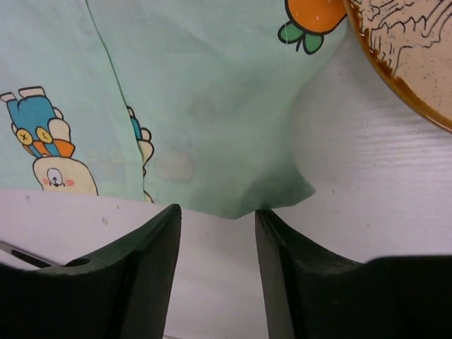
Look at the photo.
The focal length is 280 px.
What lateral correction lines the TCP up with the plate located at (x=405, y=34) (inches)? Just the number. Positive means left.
-2.8
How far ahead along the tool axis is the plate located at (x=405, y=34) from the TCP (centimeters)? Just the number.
2.1
